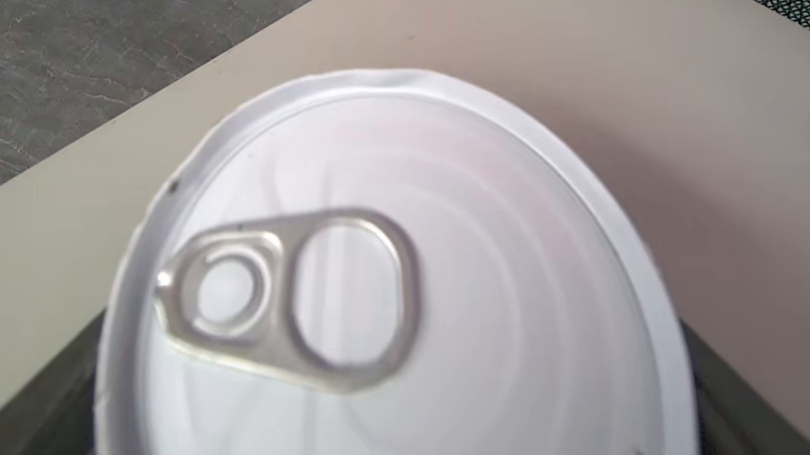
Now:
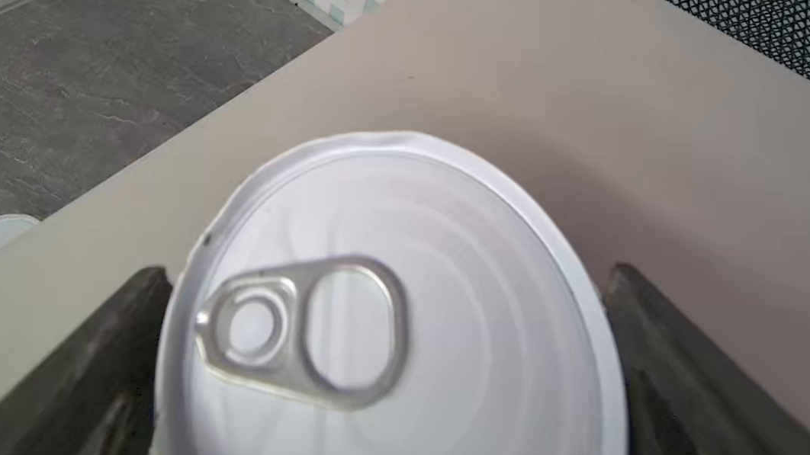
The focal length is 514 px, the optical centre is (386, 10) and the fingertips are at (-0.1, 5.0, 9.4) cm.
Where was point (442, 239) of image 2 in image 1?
[460, 191]
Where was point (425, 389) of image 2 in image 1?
[442, 368]
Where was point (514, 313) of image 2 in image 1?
[554, 275]
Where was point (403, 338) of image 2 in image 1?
[415, 306]
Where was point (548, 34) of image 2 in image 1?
out of view
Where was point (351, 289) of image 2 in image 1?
[350, 247]
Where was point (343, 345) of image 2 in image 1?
[339, 314]
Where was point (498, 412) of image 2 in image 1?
[536, 402]
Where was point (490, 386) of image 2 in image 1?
[524, 369]
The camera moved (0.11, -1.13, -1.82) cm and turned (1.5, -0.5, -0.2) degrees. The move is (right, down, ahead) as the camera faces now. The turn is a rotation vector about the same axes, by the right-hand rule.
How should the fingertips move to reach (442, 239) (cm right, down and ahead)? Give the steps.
Same point in image 1: (460, 191)
Lens distortion: small, but non-square pixels can throw off triangulation
Estimated depth ≈ 8.4 cm
Right of the camera ≈ 0.9 cm
Down from the camera ≈ 3.5 cm
From the fingertips = (right, down, depth) - fingertips = (0.9, 3.5, 8.4) - (-0.1, 5.0, 9.4) = (1.0, -1.5, -1.0) cm
Would closing now pinch that exact spot? maybe
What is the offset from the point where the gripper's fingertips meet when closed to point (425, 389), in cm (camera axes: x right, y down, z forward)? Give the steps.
Same point in image 1: (442, 368)
Lens distortion: small
With the camera's turn undone = (442, 368) rotated by (-1.5, 0.5, 0.2) degrees = (446, 389)
Shift in x = 446 - 425 = 21 px
Pixels from centre = 446 - 386 = 60 px
Depth = (focal length × move right - pixels from centre × move ahead) / shift = (514 × 0.11 - 60 × (-1.82)) / 21 = (56.54 - (-109.2)) / 21 = 165.74 / 21 = 7.9 cm
Right of the camera ≈ 0.6 cm
Down from the camera ≈ 5.5 cm
From the fingertips = (right, down, depth) - fingertips = (0.6, 5.5, 7.9) - (-0.1, 5.0, 9.4) = (0.7, 0.5, -1.5) cm
Would closing now pinch that exact spot? yes
